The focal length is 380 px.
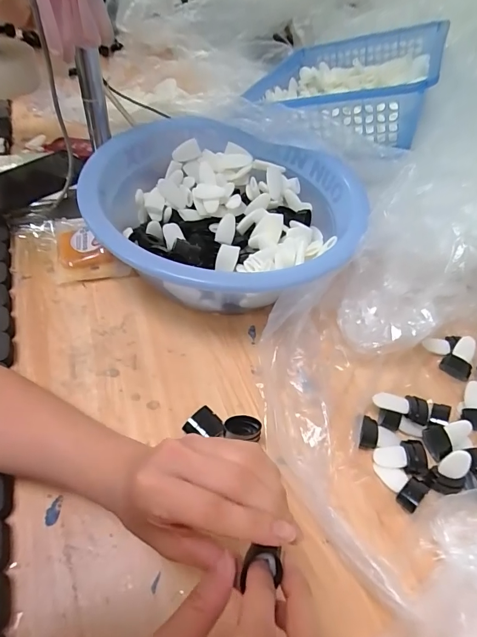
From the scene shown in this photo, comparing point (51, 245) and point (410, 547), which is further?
point (51, 245)

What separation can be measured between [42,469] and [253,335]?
0.269 m

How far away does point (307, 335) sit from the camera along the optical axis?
0.434 m

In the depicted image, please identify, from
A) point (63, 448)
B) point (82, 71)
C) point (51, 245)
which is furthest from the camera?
point (51, 245)

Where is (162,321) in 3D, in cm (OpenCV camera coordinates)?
(-9.4, 0.4, 47.5)

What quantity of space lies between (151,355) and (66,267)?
0.163 m

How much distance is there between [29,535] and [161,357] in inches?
7.87

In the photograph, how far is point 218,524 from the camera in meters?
0.201

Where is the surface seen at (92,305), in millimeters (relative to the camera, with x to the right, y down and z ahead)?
(-181, -16, 476)

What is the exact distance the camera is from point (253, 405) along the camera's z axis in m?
0.406

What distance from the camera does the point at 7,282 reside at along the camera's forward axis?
1.568 feet

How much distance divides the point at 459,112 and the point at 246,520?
72.7 cm

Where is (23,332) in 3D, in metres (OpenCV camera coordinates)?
(-0.249, 0.016, 0.443)

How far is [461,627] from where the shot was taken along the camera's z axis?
26.8cm

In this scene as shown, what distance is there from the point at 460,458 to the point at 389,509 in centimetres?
8.0

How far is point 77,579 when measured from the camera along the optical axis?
11.81 inches

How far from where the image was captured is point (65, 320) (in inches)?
18.06

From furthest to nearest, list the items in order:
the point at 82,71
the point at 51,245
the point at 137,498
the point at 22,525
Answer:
the point at 51,245 > the point at 82,71 > the point at 22,525 > the point at 137,498

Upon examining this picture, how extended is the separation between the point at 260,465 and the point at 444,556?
0.650ft

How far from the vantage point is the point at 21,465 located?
288 millimetres

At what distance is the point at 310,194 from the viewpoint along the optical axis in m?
0.576

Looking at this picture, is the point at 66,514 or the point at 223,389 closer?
the point at 66,514

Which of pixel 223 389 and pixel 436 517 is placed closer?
pixel 436 517
